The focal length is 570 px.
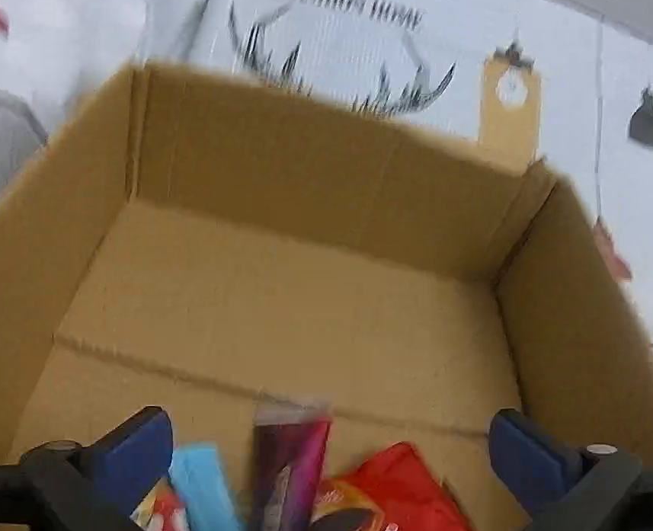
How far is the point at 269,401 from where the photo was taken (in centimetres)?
27.9

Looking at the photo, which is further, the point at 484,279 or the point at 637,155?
the point at 637,155

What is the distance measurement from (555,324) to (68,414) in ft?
0.86

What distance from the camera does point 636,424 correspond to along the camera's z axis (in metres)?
0.22

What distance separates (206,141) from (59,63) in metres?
0.10

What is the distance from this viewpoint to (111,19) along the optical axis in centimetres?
34.6

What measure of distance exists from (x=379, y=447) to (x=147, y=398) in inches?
4.63

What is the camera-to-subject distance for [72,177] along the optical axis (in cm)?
25.2

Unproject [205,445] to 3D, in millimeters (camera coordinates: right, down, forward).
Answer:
(-53, 78, 236)

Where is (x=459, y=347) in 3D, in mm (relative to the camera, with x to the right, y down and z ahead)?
(81, 50, 340)

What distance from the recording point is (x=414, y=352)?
12.93 inches

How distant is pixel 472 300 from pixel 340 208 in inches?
4.29

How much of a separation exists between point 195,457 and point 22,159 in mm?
153

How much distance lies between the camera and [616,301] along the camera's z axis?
257 mm

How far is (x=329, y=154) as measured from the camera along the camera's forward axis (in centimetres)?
33.2

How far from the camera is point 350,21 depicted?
0.43 meters

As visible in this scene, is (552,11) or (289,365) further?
(552,11)

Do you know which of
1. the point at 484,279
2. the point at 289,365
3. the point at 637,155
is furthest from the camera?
the point at 637,155

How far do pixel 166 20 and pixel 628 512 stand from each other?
0.43m

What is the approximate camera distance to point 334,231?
36.6 cm

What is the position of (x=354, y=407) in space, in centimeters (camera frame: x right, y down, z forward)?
(1.4, 7.4, 28.9)

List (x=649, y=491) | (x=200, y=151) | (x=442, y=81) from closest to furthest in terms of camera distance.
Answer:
(x=649, y=491), (x=200, y=151), (x=442, y=81)

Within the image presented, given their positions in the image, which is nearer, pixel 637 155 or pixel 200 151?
pixel 200 151
